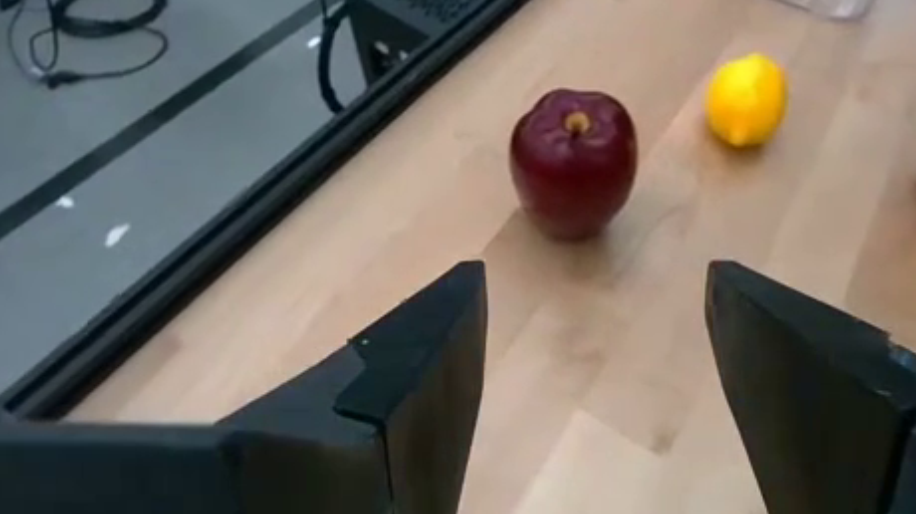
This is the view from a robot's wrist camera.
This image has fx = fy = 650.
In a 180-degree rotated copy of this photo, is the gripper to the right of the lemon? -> yes
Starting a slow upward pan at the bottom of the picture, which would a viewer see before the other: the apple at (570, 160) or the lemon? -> the apple
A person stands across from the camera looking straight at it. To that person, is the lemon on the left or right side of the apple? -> left
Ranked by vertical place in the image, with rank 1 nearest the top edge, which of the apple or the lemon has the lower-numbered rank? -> the lemon
